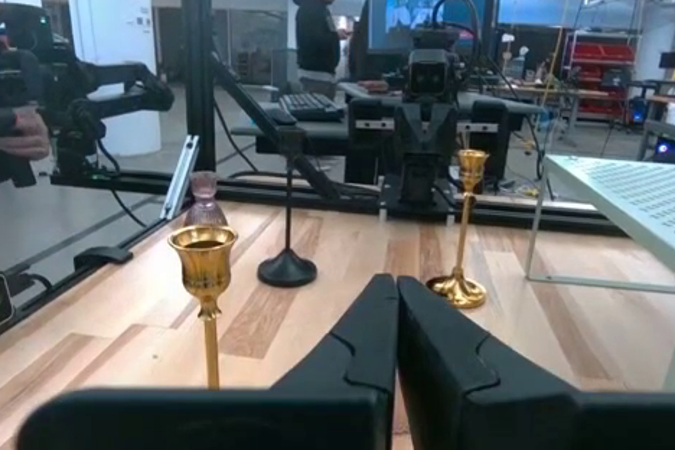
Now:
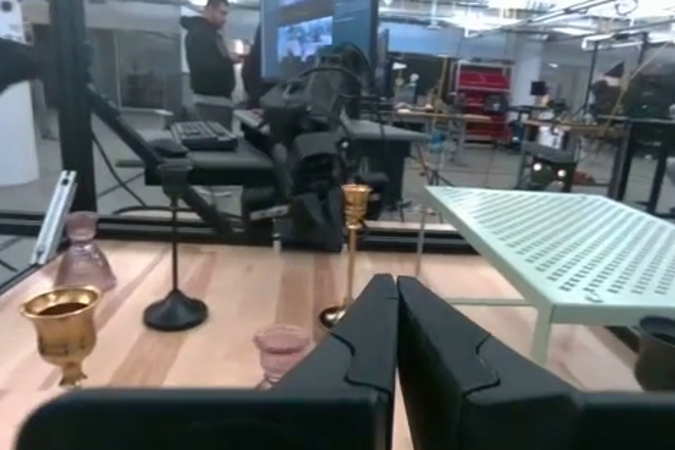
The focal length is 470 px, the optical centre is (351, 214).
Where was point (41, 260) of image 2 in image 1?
[168, 216]
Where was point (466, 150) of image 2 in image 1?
[578, 129]
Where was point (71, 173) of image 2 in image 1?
[194, 138]
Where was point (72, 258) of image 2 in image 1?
[196, 215]
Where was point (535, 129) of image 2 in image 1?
[663, 106]
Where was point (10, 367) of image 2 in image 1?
[147, 306]
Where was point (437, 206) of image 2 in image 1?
[557, 180]
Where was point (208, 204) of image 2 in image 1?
[317, 171]
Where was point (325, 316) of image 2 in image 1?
[433, 285]
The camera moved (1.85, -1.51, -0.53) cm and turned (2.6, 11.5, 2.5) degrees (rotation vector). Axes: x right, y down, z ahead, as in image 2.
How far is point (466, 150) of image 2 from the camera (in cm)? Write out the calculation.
In image 1: (578, 129)
Lens distortion: small
Without the rotation = (578, 129) rotated by (-2.6, -11.5, -2.5) degrees = (466, 149)
Shift in y = 149 - 150 = -1 px, too small to triangulate
Depth by eye: about 440.5 cm
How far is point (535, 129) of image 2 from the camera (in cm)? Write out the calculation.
In image 1: (663, 106)
Lens distortion: small
Without the rotation = (663, 106) rotated by (-2.6, -11.5, -2.5) degrees = (536, 128)
Shift in x = 536 - 535 = 1 px, too small to triangulate
Depth by eye: about 426.6 cm
